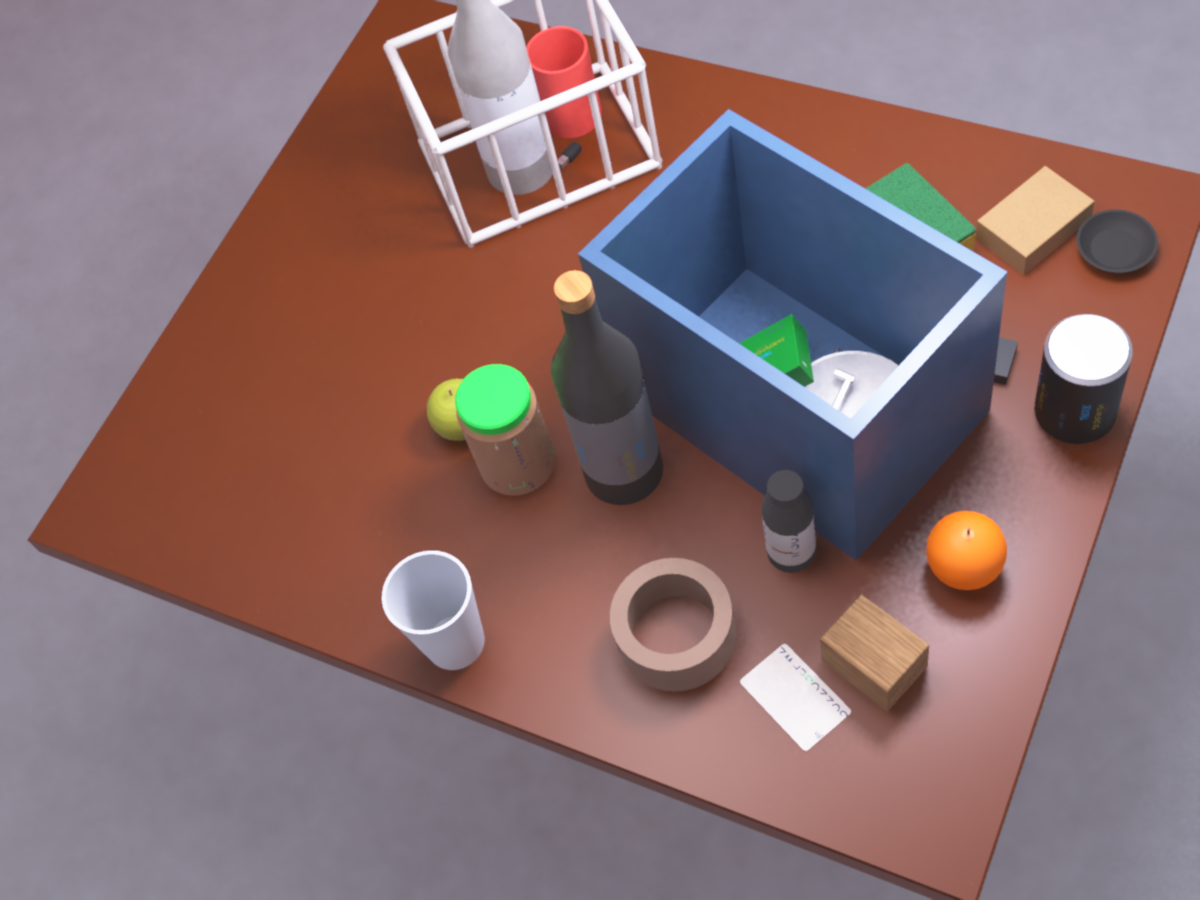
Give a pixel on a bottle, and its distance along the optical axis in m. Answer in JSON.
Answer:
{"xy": [604, 399], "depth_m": 1.340}

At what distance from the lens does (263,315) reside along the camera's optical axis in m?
1.68

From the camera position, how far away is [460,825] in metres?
2.12

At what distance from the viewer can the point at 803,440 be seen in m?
1.32

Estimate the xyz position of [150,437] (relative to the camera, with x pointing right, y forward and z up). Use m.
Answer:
(-0.456, 1.620, 0.013)

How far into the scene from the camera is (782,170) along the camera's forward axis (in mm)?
1417

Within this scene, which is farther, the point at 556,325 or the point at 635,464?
the point at 556,325

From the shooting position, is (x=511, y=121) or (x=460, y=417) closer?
(x=460, y=417)

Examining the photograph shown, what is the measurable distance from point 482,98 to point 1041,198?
55.9 cm

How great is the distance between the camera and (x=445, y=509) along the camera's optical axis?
5.009 feet

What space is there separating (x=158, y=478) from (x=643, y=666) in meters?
0.55

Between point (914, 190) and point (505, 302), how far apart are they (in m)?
0.43

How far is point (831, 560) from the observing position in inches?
56.74

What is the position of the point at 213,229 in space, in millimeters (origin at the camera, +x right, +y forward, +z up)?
(-654, 2701, 373)

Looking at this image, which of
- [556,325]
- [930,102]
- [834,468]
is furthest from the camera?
[930,102]

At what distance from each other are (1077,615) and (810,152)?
0.82 metres

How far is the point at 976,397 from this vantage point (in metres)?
1.44

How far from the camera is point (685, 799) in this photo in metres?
1.37
